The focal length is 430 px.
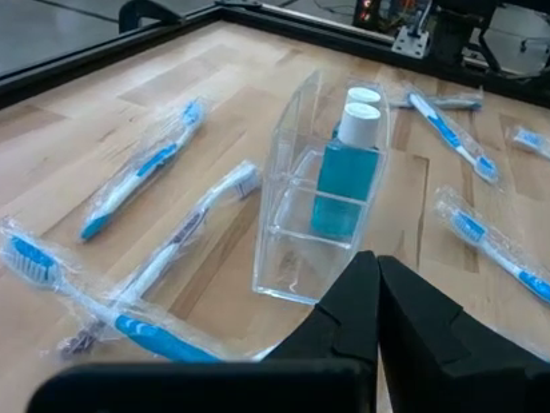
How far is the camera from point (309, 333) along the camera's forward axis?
0.222ft

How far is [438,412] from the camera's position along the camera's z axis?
59 millimetres

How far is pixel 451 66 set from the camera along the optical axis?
1.973 ft

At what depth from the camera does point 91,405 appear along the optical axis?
39 mm

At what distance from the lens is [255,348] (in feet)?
0.78

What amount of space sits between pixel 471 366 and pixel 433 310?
18 millimetres

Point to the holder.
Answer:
(290, 254)

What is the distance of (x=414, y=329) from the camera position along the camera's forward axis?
68mm

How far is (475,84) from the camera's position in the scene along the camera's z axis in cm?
59.4

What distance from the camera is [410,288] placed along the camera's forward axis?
83mm

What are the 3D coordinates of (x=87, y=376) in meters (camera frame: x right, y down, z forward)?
(-0.015, 0.014, 0.038)

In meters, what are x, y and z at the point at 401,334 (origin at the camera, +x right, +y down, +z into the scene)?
(0.023, 0.023, 0.076)
